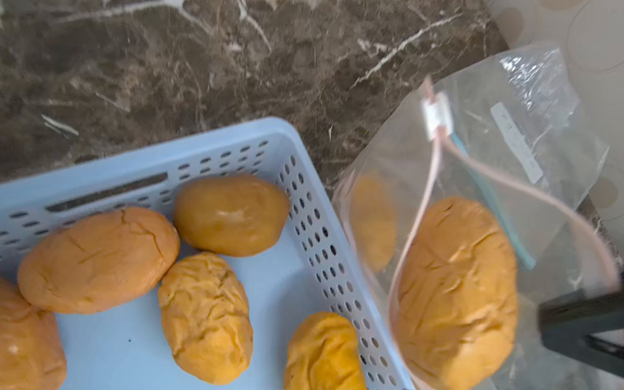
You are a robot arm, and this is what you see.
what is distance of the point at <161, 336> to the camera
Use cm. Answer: 25.3
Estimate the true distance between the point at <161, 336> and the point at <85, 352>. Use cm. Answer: 4.7
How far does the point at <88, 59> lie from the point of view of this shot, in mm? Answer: 309
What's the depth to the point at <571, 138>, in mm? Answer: 510
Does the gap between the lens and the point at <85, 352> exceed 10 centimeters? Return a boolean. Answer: True
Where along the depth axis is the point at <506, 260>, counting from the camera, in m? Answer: 0.134
